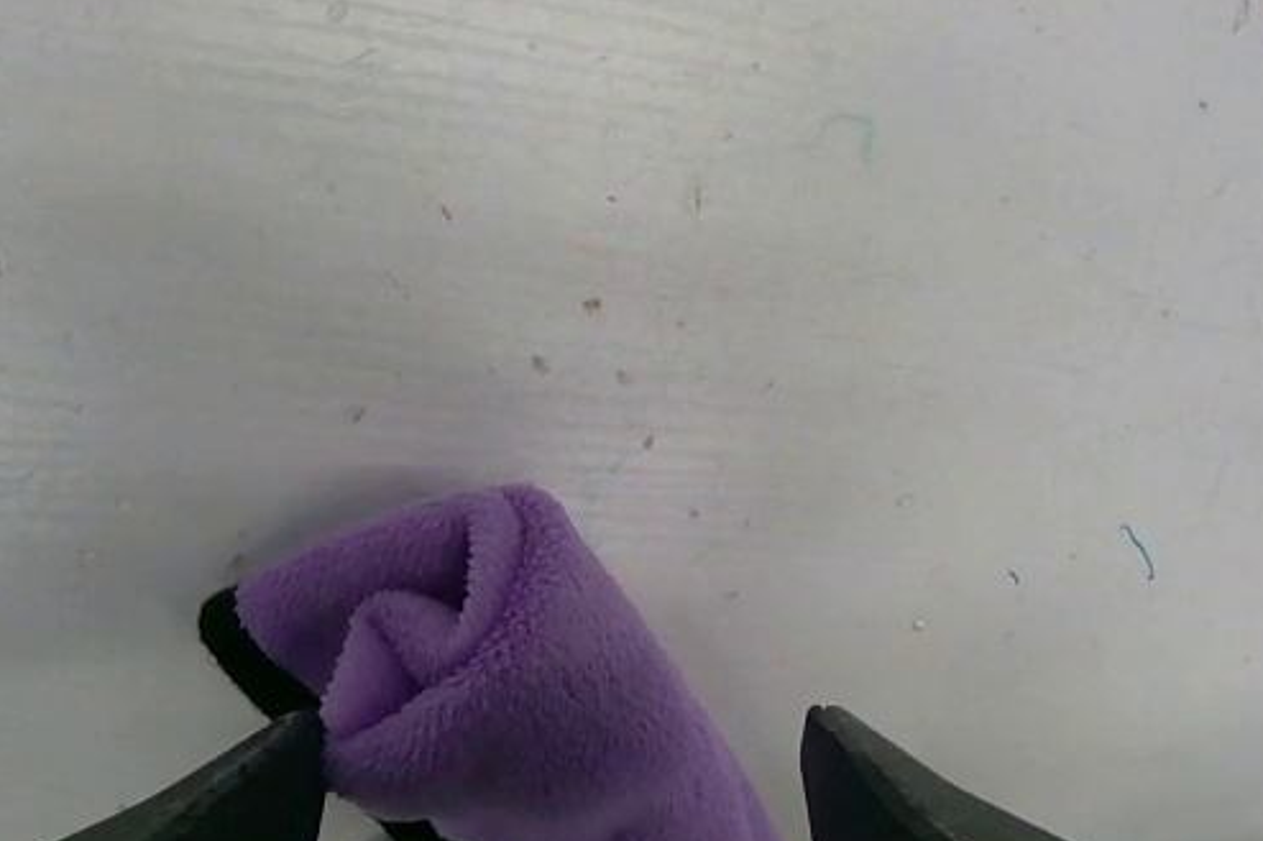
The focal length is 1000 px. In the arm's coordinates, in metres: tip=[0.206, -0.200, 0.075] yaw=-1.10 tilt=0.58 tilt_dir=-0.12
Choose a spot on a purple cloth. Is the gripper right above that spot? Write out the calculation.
Purple cloth: pixel (507, 706)
Spot straight below the gripper: (548, 689)
Error right in the image ~ -0.007 m
Error up in the image ~ -0.002 m
Image right, in the arm's axes = (cos(yaw), sin(yaw)) = (cos(-1.10), sin(-1.10)) = (0.454, -0.891)
Image up, in the arm's axes = (-sin(yaw), cos(yaw)) = (0.891, 0.454)
Move = error right * image right + error up * image up = -0.007 * (0.454, -0.891) + (-0.002) * (0.891, 0.454) = (-0.005, 0.005) m
Goal = tip + move = (0.206, -0.200) + (-0.005, 0.005) = (0.201, -0.195) m
Length of the move = sqrt((-0.005)**2 + 0.005**2) = 0.007 m
Lined up (within 0.02 m)? 0.007 < 0.02, so yes
